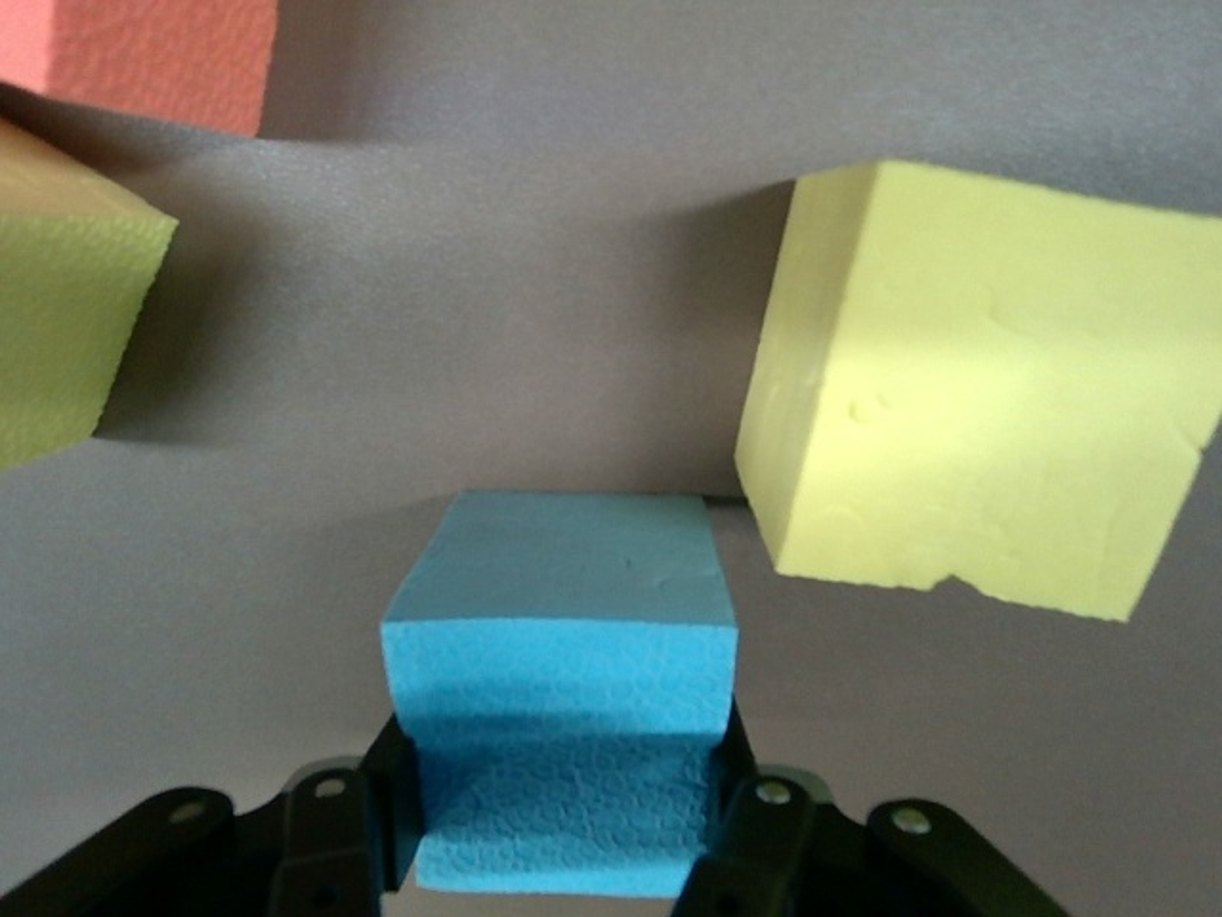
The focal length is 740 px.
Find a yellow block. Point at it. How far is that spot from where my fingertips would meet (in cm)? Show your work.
Where the fingertips would meet: at (570, 746), depth ~ 16.4 cm
Yellow block: at (986, 392), depth ~ 10.7 cm
Forward = object depth - fingertip depth = 10.7 - 16.4 = -5.7 cm
Right of the fingertips ~ 6.4 cm
Down from the fingertips ~ -7.3 cm
Distance = sqrt(forward**2 + right**2 + down**2) = sqrt((-5.7)**2 + 6.4**2 + (-7.3)**2) = 11.3 cm
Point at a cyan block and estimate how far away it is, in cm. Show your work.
Position in the image: (562, 635)
Opposite edges: (392, 689), (730, 697)
Apparent size = sqrt((730 - 392)**2 + (697 - 689)**2) = 338 px
Real size ~ 5.8 cm
Distance = focal length * real size / apparent size = 740 * 5.8 / 338 = 12.7 cm
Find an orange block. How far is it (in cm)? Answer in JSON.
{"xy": [184, 62], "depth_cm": 12.4}
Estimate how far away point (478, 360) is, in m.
0.169
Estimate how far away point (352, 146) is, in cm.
15.5
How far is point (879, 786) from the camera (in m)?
0.203
